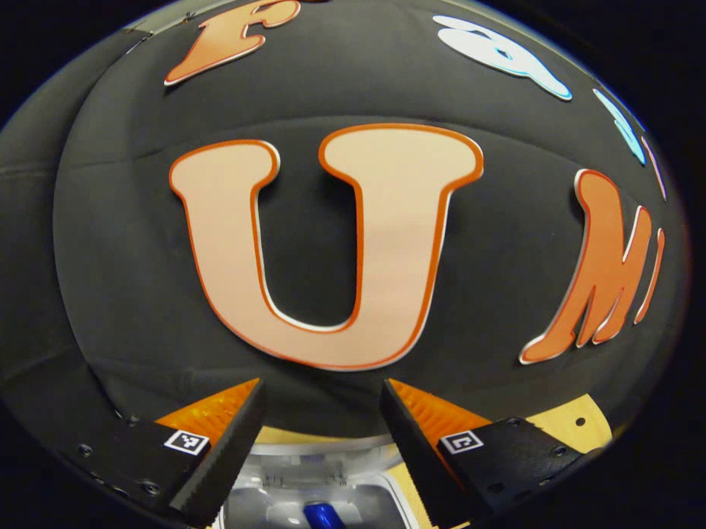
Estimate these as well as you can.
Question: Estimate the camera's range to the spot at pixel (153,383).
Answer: 12.3 inches

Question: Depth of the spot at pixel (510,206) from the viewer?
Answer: 9.2 inches

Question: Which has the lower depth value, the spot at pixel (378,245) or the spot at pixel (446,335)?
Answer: the spot at pixel (378,245)

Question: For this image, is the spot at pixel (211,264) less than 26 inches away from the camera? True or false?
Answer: true

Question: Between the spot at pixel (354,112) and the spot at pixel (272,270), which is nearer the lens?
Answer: the spot at pixel (354,112)

